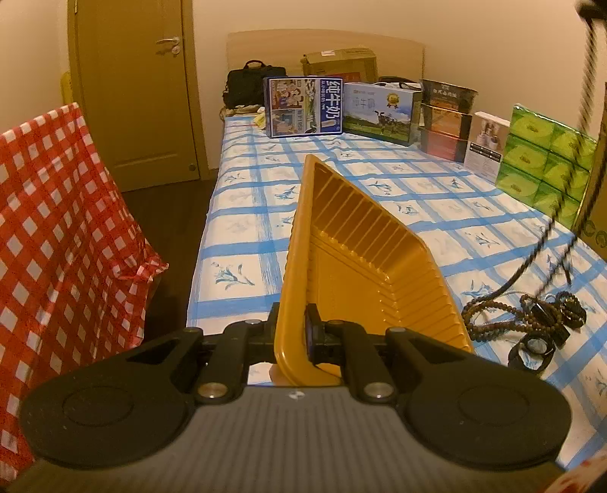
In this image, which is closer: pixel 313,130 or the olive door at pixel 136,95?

Pixel 313,130.

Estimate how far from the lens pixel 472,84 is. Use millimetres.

1307 millimetres.

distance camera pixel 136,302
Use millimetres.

641 millimetres.

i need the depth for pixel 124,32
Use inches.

48.3 inches.

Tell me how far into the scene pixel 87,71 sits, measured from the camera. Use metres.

1.295 metres.

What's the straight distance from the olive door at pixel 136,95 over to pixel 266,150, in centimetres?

136.6 centimetres.

